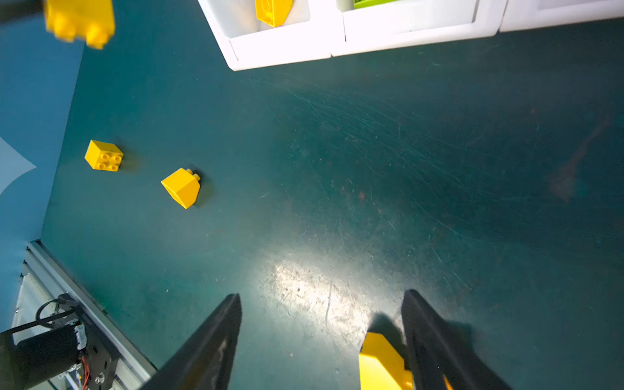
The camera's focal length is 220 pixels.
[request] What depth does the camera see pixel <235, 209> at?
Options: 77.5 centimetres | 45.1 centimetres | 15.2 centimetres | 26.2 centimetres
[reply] 26.2 centimetres
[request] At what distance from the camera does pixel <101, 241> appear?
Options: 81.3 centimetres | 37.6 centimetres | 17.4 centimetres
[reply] 37.6 centimetres
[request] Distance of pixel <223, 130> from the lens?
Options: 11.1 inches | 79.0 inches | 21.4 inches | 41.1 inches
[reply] 11.1 inches
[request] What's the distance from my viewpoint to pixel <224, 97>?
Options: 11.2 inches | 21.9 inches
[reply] 11.2 inches
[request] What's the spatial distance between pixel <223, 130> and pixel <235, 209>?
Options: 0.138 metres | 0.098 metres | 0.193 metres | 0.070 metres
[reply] 0.098 metres
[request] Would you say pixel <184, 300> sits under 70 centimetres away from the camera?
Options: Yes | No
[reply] Yes
